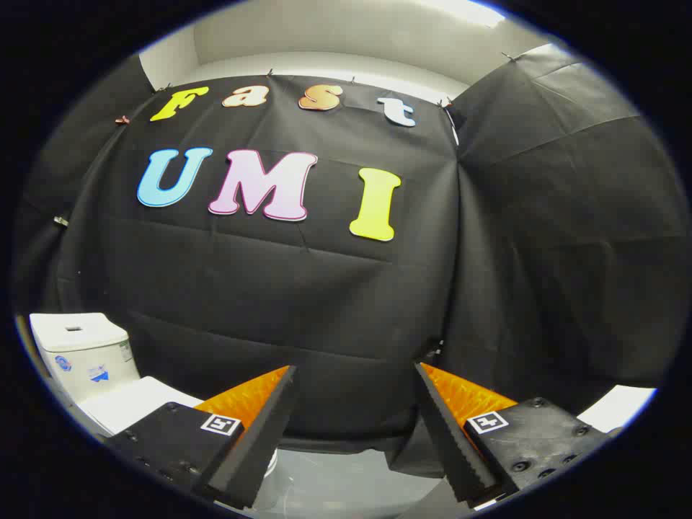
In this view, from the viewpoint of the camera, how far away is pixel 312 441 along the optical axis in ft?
2.06

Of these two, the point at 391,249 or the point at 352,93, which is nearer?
the point at 391,249

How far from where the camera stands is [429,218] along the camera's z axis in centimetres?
83.7

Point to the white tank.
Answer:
[81, 354]

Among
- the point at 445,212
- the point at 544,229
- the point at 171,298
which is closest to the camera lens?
the point at 544,229

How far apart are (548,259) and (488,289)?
9.36 inches

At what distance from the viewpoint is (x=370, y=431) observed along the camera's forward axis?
2.221 ft

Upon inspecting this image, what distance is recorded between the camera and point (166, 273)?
665 millimetres

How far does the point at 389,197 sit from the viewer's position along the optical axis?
2.774 feet

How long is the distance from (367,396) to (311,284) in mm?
500

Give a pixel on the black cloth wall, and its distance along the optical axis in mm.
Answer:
[323, 303], 746 mm

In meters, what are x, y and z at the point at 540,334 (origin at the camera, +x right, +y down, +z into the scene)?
(0.537, 0.231, 0.455)

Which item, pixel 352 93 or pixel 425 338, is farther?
pixel 352 93

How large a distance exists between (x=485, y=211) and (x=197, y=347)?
1.16 m

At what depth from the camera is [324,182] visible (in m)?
0.82

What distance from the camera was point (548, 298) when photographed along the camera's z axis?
46.3cm

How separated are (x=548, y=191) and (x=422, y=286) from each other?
0.58 metres

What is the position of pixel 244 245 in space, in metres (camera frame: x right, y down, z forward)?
(-0.336, -0.056, 0.734)

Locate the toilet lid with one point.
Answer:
(132, 404)

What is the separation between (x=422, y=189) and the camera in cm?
87.0
